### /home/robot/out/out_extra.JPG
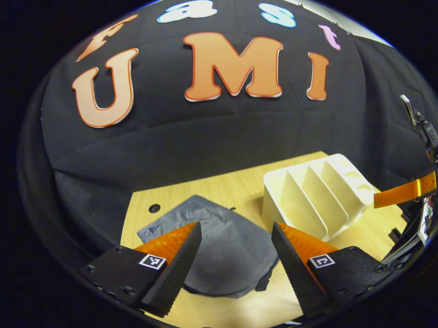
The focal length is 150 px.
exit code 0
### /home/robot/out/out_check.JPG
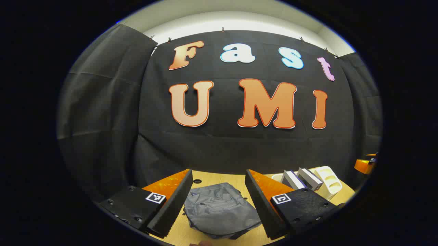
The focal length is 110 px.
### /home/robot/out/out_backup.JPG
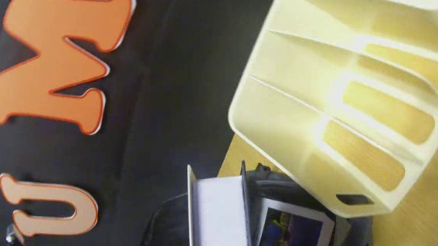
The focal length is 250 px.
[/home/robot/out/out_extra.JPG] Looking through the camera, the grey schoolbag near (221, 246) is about 0.348 metres away.
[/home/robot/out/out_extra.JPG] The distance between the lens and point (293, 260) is 0.068 metres.
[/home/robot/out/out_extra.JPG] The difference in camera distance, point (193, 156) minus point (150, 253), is 0.530 metres.
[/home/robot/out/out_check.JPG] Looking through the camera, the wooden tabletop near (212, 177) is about 0.676 metres away.
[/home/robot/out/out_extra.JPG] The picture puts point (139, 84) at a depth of 0.359 metres.
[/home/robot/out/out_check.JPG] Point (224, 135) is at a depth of 0.667 metres.
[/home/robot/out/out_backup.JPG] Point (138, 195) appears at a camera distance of 0.641 metres.
